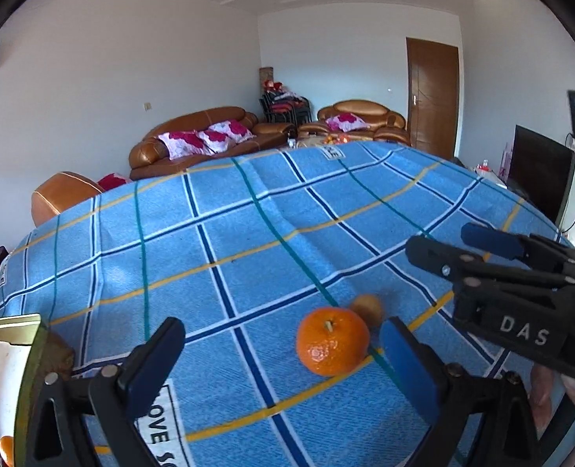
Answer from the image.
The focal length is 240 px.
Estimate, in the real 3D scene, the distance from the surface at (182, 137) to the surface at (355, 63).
299 cm
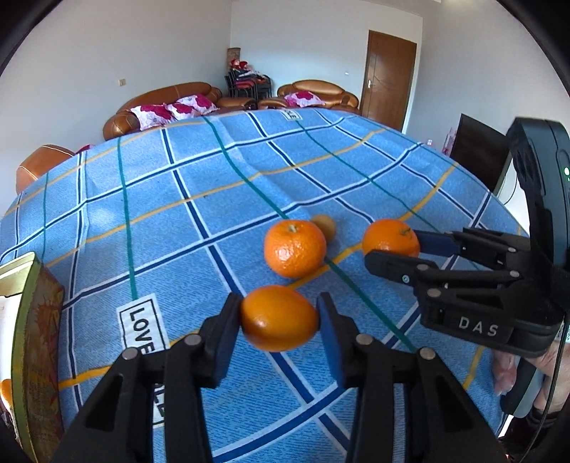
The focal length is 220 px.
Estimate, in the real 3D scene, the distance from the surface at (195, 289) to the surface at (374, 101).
433 cm
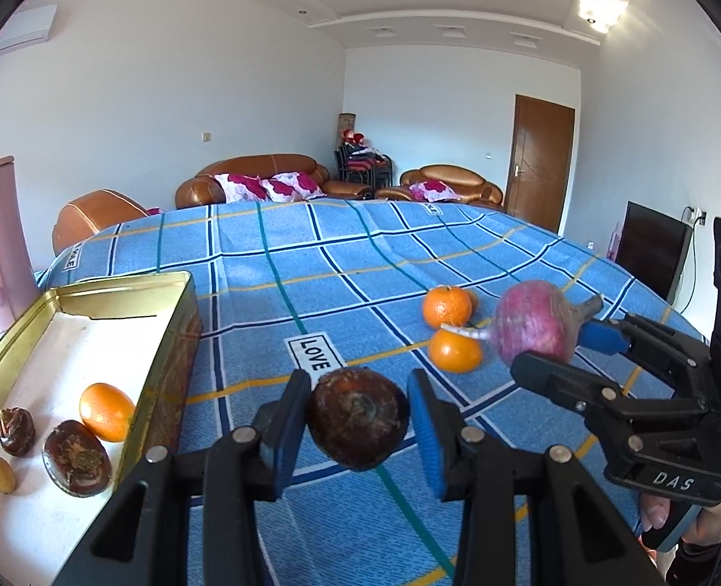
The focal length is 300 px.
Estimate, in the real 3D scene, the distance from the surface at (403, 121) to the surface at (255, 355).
450 cm
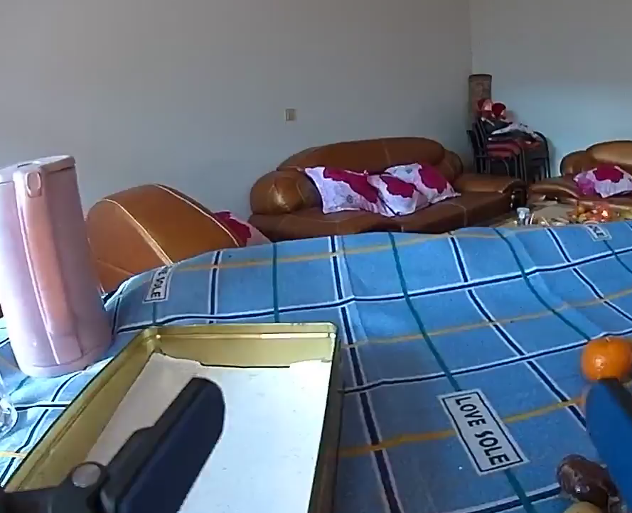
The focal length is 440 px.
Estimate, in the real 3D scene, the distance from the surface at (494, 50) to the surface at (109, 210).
429 cm
